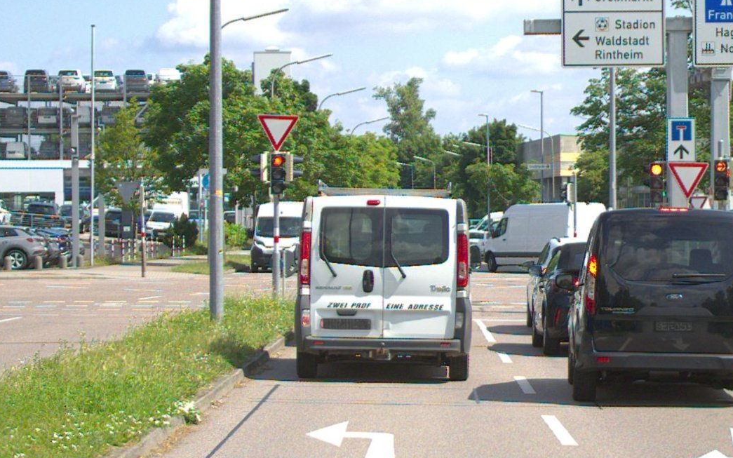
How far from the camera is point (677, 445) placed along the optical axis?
18.2 meters

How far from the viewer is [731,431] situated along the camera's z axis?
19.6 meters

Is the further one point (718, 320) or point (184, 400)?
point (718, 320)

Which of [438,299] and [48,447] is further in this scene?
[438,299]

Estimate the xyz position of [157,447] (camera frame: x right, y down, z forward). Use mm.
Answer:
(-1383, 1432, 15892)

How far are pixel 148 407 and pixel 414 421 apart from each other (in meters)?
3.45

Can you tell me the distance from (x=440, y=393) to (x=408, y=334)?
128 cm

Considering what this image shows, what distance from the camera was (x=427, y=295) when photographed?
25033mm

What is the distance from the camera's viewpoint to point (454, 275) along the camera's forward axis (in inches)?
986

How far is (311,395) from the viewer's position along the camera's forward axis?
76.6ft

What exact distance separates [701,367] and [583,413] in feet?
4.56

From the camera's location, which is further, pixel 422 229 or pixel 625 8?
pixel 625 8

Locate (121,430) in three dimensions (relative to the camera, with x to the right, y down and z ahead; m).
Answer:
(-1.60, 1.31, 15.74)

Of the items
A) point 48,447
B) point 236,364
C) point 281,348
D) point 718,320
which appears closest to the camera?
point 48,447

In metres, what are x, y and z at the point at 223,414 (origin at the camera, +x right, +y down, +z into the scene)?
(-1.18, 1.52, 19.95)

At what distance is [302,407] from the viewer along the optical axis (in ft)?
70.7

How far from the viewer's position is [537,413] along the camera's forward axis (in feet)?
69.2

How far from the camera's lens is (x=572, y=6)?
4854 centimetres

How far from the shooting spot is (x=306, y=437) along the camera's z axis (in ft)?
59.8

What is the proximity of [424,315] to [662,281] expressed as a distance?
144 inches

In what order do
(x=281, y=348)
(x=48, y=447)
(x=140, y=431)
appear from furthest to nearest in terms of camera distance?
1. (x=281, y=348)
2. (x=140, y=431)
3. (x=48, y=447)

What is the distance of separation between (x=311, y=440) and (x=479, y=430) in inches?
68.3

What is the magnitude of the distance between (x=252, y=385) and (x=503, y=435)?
16.3 feet
